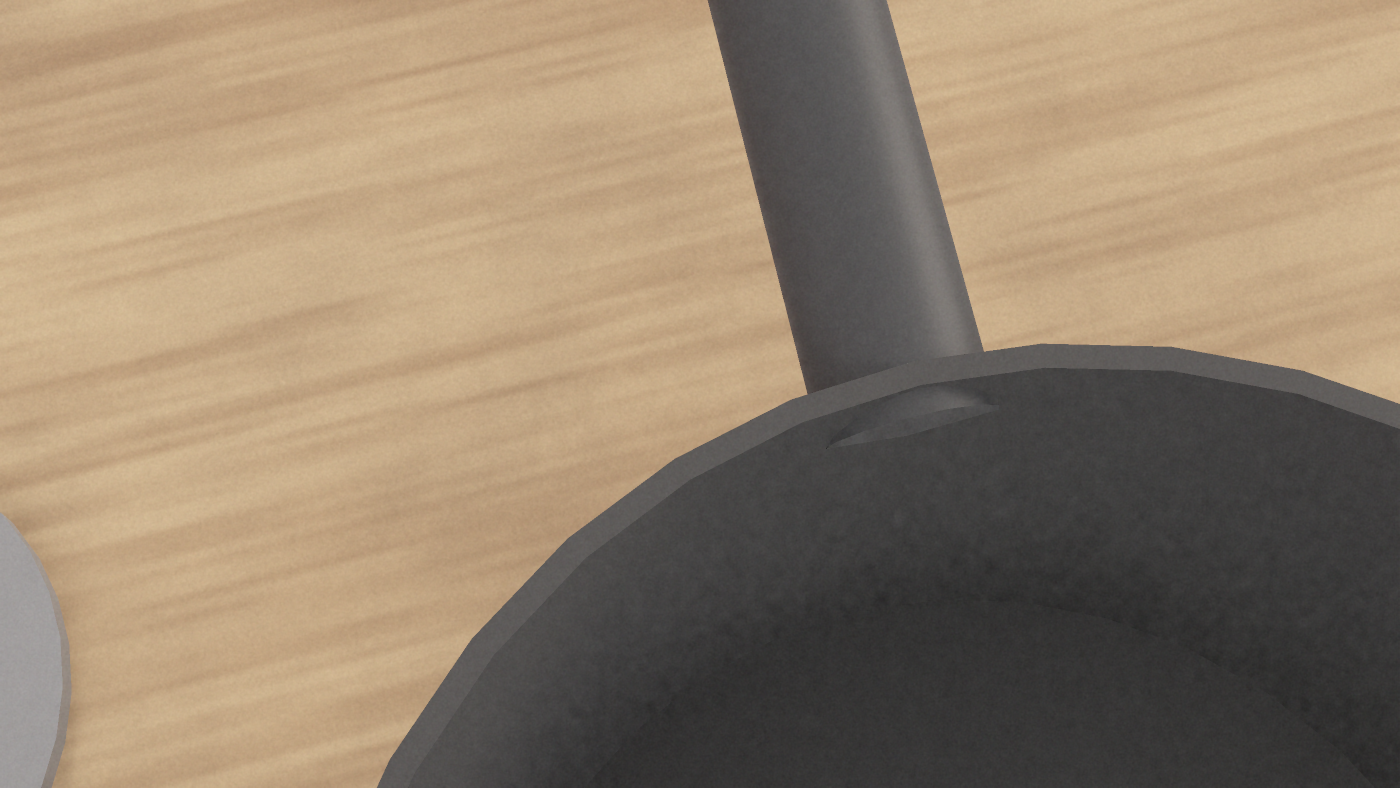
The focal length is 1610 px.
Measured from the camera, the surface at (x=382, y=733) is 26 centimeters away.
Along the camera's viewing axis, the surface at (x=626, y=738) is 26 centimeters out.
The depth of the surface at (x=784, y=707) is 26 centimeters.
